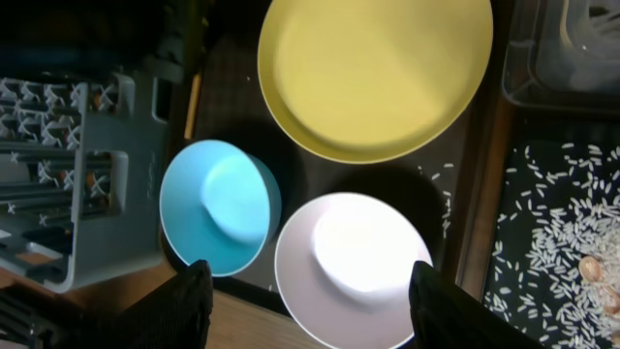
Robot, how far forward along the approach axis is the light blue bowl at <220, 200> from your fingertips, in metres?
About 0.214 metres.

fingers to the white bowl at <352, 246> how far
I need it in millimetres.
About 184 millimetres.

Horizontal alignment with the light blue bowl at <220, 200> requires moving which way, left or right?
Left.

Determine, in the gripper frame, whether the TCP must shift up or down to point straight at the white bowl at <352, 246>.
Down.

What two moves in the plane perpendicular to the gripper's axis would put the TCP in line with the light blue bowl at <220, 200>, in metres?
Left: 0.092 metres, down: 0.091 metres.

